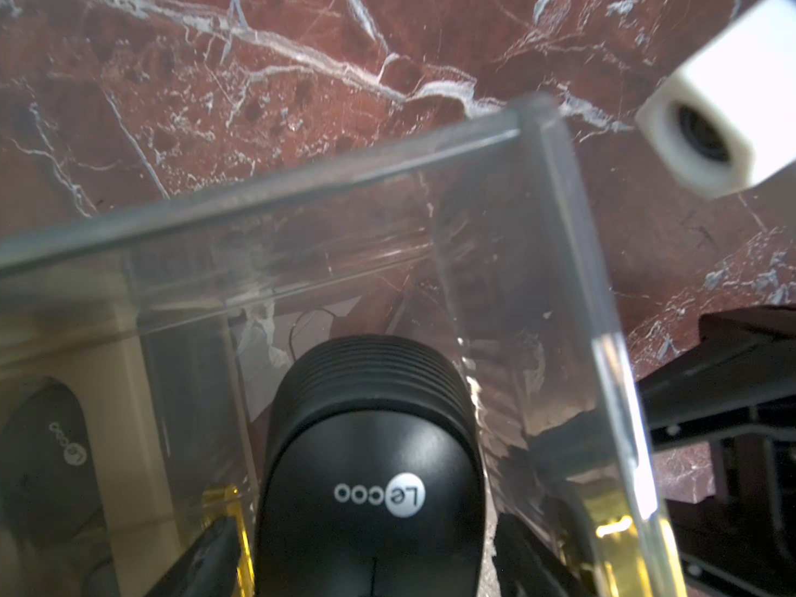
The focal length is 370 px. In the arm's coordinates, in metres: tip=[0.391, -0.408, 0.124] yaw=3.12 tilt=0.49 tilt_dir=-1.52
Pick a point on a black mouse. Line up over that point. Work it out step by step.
Black mouse: pixel (372, 509)
Going straight down, the gripper lands at: (366, 530)
Offset right in the image ≈ 0.002 m
Offset up in the image ≈ 0.010 m
Image right, in the arm's axes = (cos(yaw), sin(yaw)) = (cos(3.12), sin(3.12)) = (-1.000, 0.022)
Image up, in the arm's axes = (-sin(yaw), cos(yaw)) = (-0.022, -1.000)
Move = offset right · image right + offset up · image up = 0.002 · (-1.000, 0.022) + 0.010 · (-0.022, -1.000) = (-0.002, -0.010) m
New position = tip + move = (0.391, -0.408) + (-0.002, -0.010) = (0.389, -0.418) m
Length of the move = √((-0.002)² + (-0.010)²) = 0.010 m
Lined up before moving (within 0.02 m)? 0.010 < 0.02, so yes
